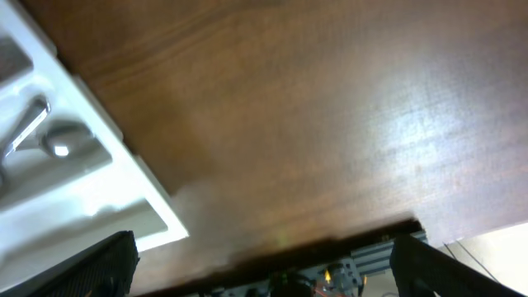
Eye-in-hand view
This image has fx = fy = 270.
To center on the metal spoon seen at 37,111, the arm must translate left.
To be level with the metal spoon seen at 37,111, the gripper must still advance 210 mm.
